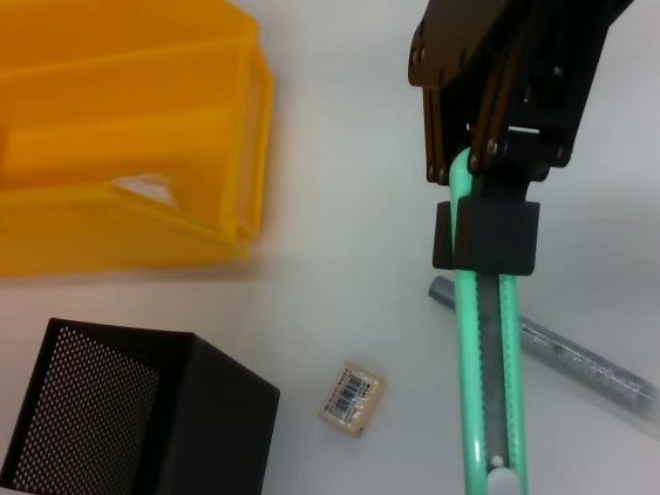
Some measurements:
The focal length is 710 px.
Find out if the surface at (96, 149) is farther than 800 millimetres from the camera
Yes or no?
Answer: No.
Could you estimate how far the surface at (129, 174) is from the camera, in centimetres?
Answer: Around 46.7 centimetres.
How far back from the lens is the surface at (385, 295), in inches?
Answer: Around 15.3 inches.
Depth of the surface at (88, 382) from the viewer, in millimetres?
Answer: Around 330 millimetres.
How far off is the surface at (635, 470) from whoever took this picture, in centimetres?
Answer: Around 32.2 centimetres.
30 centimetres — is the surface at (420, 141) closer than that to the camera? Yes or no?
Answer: No.
